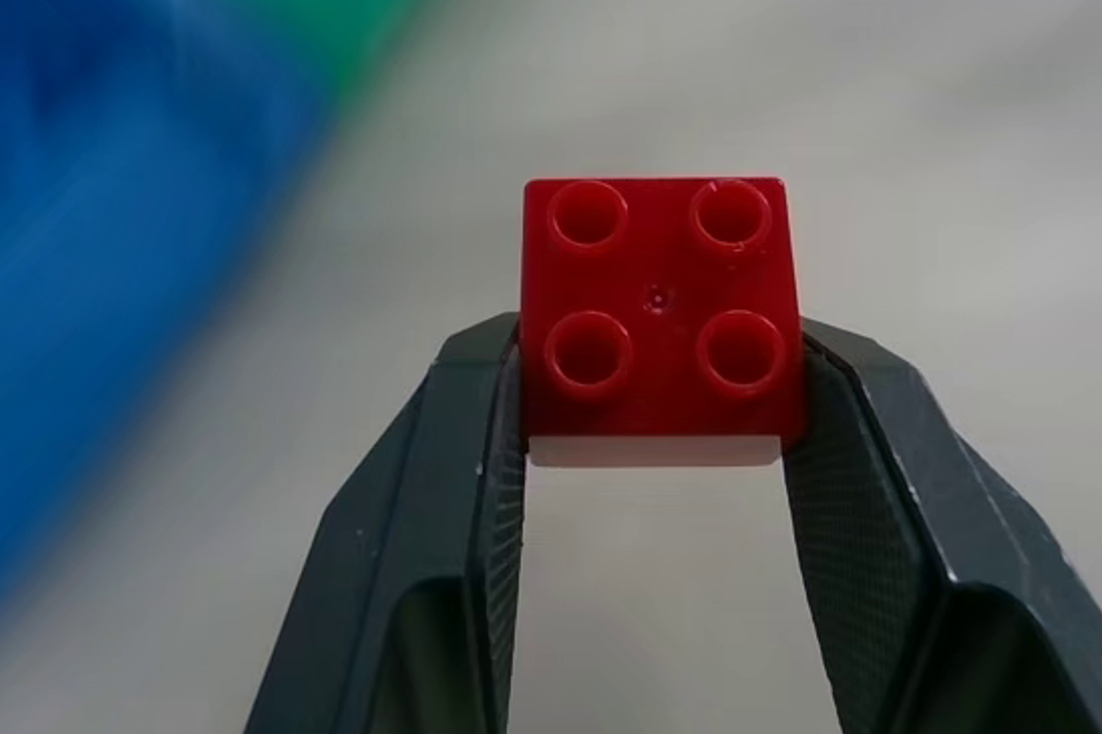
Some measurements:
To pick up the toy brick seen at column 660, row 312, how wide is it across? Answer: 0.032 m
What is the distance between the camera and the toy brick seen at column 660, row 312? Answer: 0.091 m
